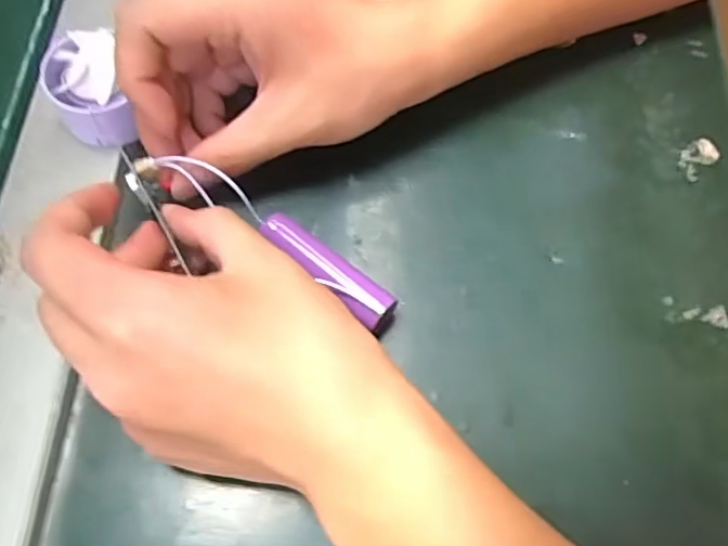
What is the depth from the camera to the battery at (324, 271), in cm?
27.6
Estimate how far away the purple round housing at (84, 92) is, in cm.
28.9
